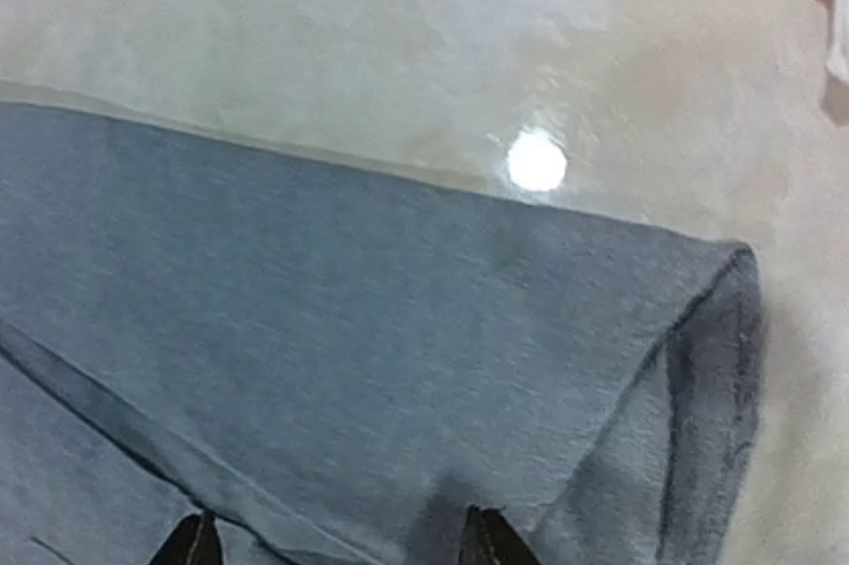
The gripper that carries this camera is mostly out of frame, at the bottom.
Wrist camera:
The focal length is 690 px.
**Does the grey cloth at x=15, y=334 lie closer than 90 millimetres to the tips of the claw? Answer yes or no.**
no

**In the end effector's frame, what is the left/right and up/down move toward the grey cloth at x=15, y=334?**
116 millimetres to the left and 58 millimetres down

